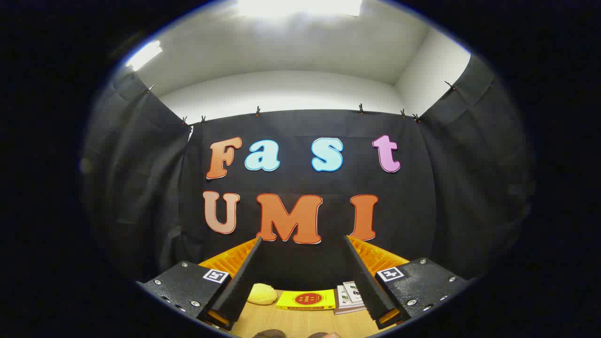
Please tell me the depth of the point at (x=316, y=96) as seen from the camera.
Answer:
It's about 168.3 cm away.
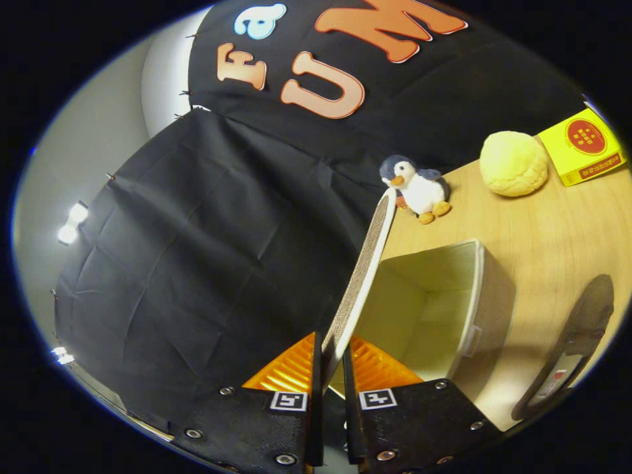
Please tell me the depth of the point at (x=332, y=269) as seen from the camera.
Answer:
It's about 89.4 cm away.
